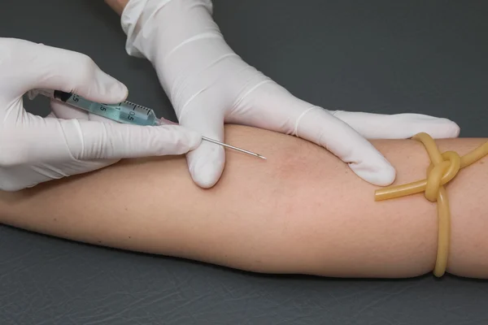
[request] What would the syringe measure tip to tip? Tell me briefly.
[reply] Estimated 0.117 m.
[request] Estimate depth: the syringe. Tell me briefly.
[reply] Maybe 0.429 m.
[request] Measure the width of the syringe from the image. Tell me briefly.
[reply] roughly 0.010 m
